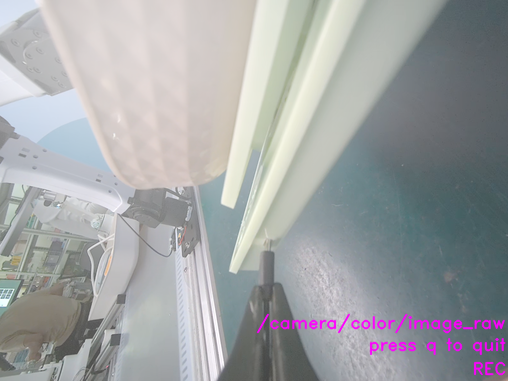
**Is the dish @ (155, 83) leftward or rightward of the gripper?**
left

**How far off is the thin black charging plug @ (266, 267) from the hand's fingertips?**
approximately 0.6in

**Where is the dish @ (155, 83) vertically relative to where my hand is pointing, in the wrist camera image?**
up 3.3in

